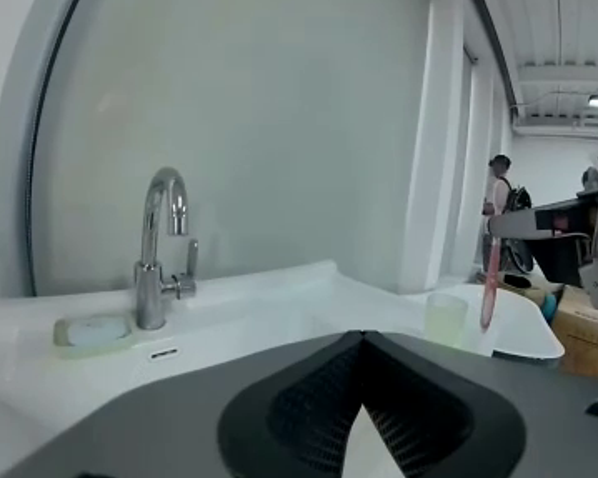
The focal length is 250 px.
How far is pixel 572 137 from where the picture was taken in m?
2.248

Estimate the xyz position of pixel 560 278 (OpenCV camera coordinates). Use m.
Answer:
(0.268, 0.054, 0.176)

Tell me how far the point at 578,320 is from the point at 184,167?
226.2 cm

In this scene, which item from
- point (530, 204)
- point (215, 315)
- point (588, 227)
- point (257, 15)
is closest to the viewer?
point (588, 227)

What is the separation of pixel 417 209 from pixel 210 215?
1.162m

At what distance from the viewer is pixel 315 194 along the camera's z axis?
87.2 centimetres

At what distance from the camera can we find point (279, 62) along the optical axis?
65.8 cm

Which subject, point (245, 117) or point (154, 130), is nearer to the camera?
point (154, 130)

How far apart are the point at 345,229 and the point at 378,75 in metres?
0.727

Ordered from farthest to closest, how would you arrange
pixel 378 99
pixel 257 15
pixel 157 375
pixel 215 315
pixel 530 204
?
pixel 530 204, pixel 378 99, pixel 257 15, pixel 215 315, pixel 157 375

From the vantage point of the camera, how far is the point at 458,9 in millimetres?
1025

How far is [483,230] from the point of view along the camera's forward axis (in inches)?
85.05

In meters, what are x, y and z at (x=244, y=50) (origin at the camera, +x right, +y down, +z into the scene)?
(-0.176, -0.505, 0.586)

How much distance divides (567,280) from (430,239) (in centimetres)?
123.8

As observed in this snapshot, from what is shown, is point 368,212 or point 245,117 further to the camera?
point 368,212

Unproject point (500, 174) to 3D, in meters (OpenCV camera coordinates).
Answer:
(2.151, -0.663, 2.079)

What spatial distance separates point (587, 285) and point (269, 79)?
2.671 feet

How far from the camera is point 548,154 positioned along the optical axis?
2.580 meters

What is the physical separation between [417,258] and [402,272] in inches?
5.13

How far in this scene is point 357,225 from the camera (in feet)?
3.482

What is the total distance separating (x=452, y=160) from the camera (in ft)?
4.198

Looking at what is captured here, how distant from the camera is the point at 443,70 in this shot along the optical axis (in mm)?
1144

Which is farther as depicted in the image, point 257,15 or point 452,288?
point 452,288
